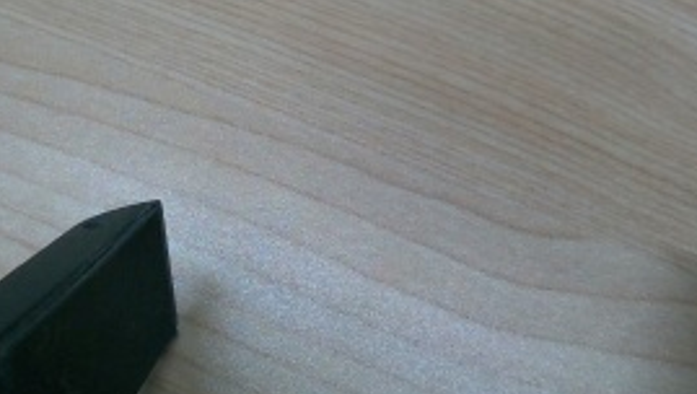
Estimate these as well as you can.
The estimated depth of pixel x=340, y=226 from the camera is 105 mm.
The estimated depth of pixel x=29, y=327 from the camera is 59 mm.
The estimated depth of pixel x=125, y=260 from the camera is 74 mm.
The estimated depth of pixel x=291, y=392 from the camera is 94 mm.
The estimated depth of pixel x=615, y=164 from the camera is 104 mm.
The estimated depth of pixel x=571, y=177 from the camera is 104 mm.
